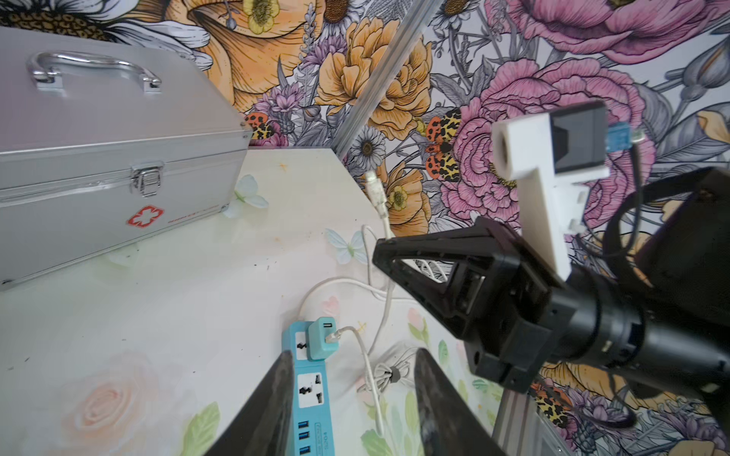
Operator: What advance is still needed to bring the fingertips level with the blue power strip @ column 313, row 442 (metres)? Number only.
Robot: 0.092
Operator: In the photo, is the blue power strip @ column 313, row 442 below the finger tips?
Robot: yes
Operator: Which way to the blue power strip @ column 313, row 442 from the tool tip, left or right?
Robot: left
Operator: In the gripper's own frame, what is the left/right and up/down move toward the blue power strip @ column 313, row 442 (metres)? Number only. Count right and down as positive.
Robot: -0.050, 0.257
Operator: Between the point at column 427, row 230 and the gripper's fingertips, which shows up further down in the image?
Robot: the gripper's fingertips
